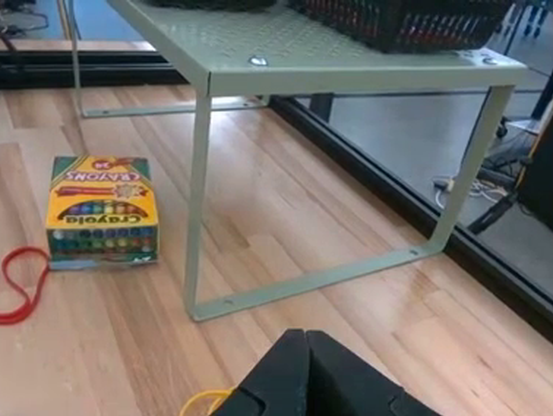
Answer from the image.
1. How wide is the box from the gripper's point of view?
Looks like 7.2 centimetres.
